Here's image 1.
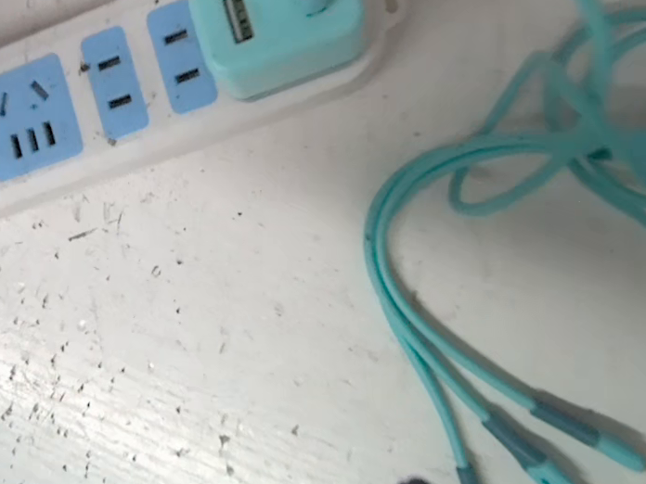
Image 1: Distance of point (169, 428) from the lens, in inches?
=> 9.1
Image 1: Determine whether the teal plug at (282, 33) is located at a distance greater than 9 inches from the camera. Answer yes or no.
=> No.
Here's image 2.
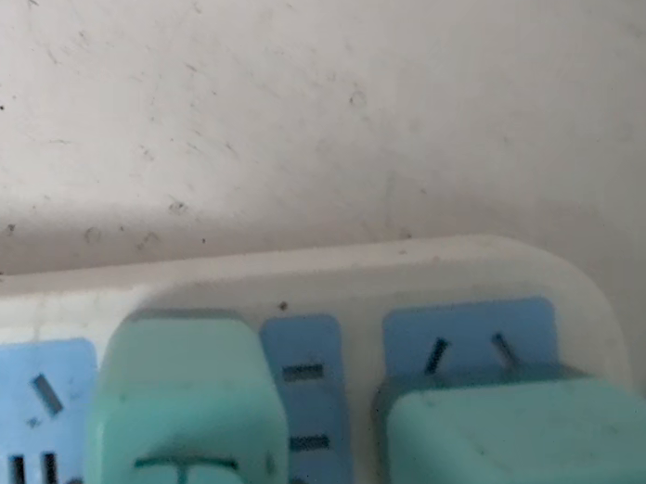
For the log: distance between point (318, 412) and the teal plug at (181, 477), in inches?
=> 2.0
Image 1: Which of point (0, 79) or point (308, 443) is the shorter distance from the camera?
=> point (0, 79)
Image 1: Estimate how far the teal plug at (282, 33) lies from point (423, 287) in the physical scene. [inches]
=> 4.3
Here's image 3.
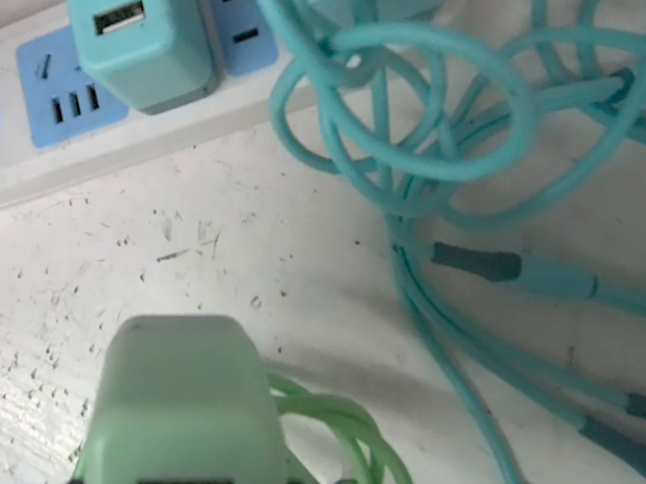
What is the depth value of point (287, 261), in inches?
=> 8.1
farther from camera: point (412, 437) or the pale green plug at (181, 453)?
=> point (412, 437)
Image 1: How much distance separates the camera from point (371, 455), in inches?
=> 9.1
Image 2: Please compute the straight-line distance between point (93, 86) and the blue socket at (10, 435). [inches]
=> 2.9
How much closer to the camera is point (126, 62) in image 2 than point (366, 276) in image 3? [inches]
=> 2.6
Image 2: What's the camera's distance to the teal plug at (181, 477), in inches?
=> 3.1
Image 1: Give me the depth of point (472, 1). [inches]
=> 8.6
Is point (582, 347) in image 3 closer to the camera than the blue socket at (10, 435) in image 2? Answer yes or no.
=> No.
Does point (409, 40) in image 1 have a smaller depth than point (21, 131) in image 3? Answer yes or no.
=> No.
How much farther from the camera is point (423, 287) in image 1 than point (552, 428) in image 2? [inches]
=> 4.5
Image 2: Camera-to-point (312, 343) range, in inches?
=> 4.9
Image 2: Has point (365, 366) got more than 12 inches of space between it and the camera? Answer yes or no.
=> No.
